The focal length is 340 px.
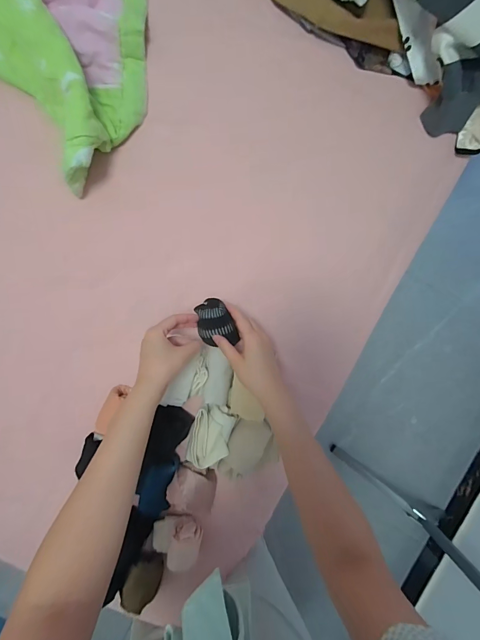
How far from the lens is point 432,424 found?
125.7 centimetres

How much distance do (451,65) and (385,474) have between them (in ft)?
3.905

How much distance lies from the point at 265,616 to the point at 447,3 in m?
0.901

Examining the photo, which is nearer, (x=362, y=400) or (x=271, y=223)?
(x=271, y=223)

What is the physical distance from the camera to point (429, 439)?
125.7 centimetres

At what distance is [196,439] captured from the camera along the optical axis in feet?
1.779

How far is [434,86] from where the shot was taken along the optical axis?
0.551 meters

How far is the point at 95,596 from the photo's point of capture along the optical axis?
1.016 ft

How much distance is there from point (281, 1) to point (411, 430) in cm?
130.5

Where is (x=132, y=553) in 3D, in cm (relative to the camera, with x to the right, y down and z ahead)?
(-17.3, 37.6, 55.4)

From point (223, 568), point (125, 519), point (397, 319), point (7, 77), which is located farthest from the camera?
point (397, 319)

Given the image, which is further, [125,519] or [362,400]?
[362,400]

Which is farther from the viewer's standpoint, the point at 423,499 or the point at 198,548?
the point at 423,499

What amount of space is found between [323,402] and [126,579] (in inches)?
16.78

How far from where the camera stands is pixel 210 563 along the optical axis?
594mm

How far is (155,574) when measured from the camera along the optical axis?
57.0 cm

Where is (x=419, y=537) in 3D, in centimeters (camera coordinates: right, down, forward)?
(67.0, 81.3, 128.0)

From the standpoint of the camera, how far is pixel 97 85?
1.733 ft

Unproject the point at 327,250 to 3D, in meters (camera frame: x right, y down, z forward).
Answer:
(0.156, -0.125, 0.598)

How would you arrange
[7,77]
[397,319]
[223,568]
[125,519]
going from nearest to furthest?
[125,519]
[7,77]
[223,568]
[397,319]

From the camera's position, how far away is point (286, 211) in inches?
23.51

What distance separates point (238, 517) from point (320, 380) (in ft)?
0.902

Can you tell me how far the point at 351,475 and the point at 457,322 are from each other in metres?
0.651
